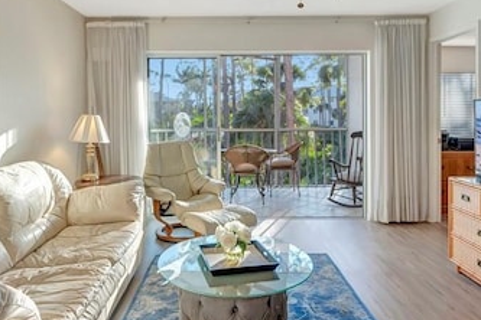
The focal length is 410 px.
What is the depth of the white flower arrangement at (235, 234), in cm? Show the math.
Edges: (214, 235), (251, 235)
Actual size ≈ 21.5 cm
Size in the image = 251 − 214 = 37 px
Distance = focal length × actual size / size in the image = 410 × 21.5 / 37 = 238.2 cm
